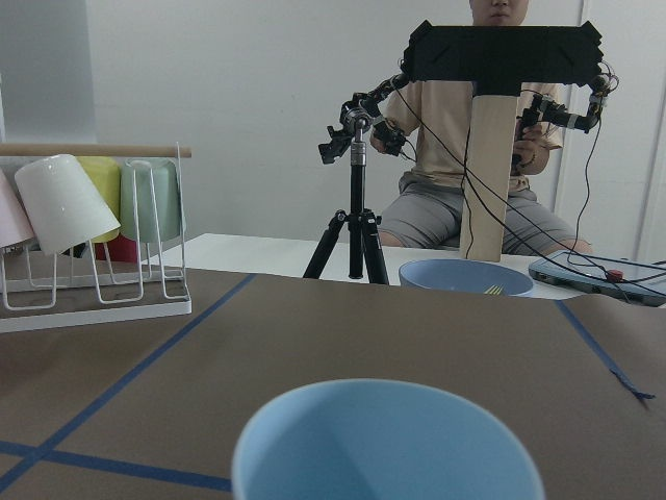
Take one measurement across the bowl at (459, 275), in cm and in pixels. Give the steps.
Physical size ≈ 19.7 cm
Edges: (399, 270), (531, 281)
Size in the image = √((531 - 399)² + (281 - 270)²) = 132 px
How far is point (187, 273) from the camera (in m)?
0.67
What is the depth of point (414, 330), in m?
0.50
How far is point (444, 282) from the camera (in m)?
0.80
